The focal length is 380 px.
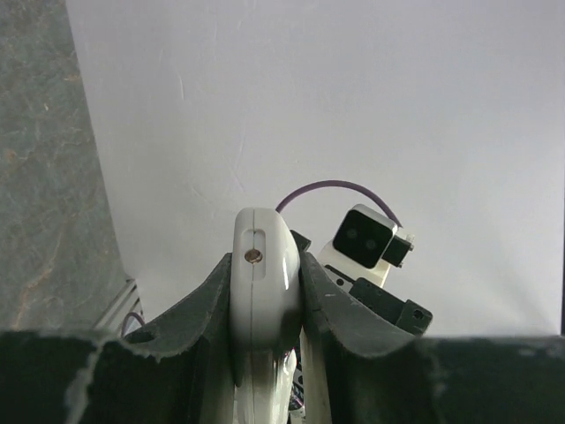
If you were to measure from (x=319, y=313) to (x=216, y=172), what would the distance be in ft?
2.236

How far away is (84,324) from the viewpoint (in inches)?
21.40

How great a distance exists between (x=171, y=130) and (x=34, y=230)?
333mm

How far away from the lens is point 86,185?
24.44 inches

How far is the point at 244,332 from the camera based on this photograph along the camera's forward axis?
101mm

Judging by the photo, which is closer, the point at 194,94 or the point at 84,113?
the point at 84,113

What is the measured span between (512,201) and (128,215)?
788 millimetres

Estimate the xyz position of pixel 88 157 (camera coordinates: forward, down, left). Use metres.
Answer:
(0.640, -0.092, 0.331)

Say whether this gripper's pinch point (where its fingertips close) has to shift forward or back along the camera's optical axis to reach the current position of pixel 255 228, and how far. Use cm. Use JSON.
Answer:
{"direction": "back", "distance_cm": 3.3}

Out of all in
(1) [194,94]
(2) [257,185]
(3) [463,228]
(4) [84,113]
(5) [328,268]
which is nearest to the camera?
(5) [328,268]

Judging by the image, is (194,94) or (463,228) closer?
(194,94)

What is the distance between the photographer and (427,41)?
28.28 inches

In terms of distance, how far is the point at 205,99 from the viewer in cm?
71.7

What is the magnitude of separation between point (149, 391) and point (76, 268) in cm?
57.9

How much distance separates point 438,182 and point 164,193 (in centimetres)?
55.2

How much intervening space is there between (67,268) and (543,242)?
920 mm

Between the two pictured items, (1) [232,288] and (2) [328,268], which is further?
(2) [328,268]

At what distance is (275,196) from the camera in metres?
0.769

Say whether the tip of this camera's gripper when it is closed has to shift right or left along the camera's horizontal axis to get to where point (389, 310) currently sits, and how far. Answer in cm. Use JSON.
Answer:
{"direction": "right", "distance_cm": 8.5}

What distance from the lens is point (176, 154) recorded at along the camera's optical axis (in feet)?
2.401

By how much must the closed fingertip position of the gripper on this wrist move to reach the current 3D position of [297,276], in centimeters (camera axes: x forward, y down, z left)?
(-3.3, 0.0, -1.0)

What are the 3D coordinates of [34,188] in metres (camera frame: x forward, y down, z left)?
(0.469, -0.029, 0.312)

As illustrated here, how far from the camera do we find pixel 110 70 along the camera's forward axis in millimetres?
687

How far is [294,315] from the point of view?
108 millimetres

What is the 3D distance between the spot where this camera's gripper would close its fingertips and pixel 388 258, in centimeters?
19.1

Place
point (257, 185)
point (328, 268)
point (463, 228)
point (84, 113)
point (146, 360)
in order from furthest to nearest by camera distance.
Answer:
point (463, 228), point (257, 185), point (84, 113), point (328, 268), point (146, 360)

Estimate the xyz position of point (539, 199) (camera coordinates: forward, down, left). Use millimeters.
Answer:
(810, -27, -541)
